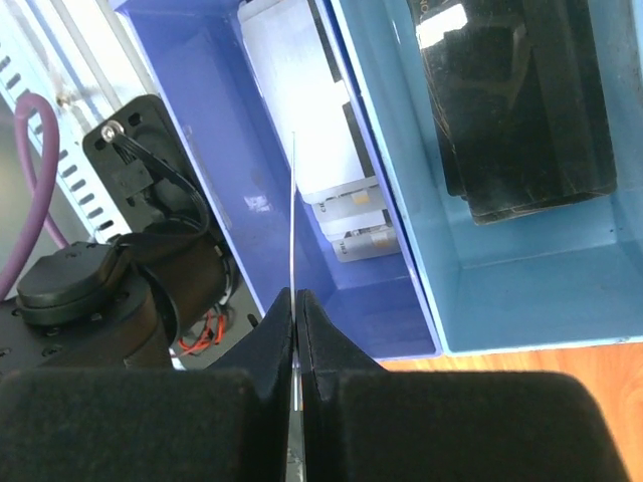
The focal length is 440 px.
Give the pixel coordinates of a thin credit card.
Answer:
(293, 211)

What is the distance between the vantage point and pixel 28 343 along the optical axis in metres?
0.146

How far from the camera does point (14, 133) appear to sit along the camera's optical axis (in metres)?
0.278

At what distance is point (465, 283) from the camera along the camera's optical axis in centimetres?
21.0

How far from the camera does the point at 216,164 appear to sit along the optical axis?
18.5 cm

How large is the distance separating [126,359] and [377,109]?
0.130m

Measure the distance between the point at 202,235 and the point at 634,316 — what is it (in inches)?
8.19

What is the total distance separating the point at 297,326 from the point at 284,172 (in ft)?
0.428

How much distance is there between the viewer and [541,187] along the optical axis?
7.16 inches

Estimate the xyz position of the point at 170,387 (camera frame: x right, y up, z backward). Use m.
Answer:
(-0.012, -0.011, -0.032)

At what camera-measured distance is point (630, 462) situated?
9.56 inches

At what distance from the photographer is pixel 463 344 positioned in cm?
16.6

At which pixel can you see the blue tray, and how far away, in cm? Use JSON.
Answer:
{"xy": [227, 150], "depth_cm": 19.2}

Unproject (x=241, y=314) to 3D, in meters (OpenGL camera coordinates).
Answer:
(-0.053, -0.049, -0.283)

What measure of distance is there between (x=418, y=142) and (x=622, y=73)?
7.8 centimetres

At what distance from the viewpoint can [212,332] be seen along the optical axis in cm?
29.9

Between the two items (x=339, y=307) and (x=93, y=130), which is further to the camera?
(x=93, y=130)

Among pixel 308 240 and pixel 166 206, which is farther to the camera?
pixel 166 206

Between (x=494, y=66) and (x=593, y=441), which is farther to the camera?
(x=494, y=66)
